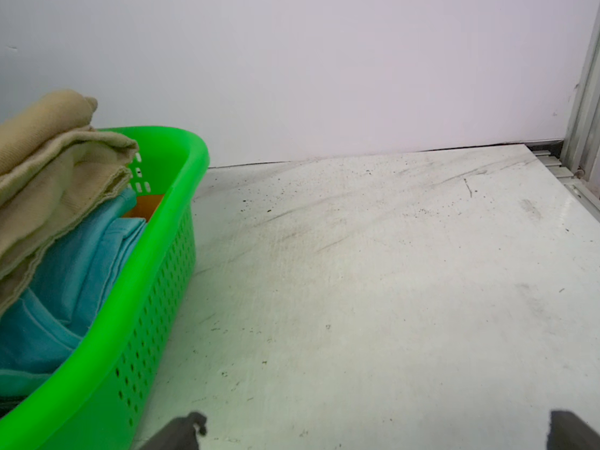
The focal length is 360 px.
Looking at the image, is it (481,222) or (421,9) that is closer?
(481,222)

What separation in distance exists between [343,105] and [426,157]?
120mm

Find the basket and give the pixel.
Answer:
(161, 291)

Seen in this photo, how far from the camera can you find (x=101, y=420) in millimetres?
187

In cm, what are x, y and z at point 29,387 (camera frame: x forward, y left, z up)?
(17.3, 10.9, -6.3)

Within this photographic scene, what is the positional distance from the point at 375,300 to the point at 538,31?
1.144ft

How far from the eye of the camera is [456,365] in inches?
8.67

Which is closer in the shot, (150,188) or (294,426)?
(294,426)

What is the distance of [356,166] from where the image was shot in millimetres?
443

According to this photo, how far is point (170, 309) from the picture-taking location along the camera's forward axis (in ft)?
0.897

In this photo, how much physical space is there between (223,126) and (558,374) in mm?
410

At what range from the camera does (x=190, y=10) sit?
40.0 cm

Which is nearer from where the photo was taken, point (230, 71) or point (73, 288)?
point (73, 288)

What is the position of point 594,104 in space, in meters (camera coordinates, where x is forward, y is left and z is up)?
(0.370, -0.347, 0.134)

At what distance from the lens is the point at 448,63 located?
15.71 inches

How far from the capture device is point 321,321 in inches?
10.59

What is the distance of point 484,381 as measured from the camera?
208mm

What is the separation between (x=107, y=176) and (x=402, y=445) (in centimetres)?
23.3
